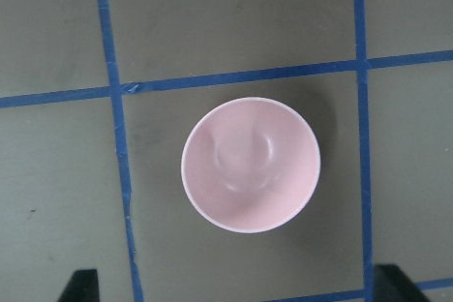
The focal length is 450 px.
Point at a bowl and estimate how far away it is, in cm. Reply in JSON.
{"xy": [250, 167], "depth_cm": 43.0}
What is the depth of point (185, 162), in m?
0.38
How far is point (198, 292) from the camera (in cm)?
45.6
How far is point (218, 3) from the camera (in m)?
0.41
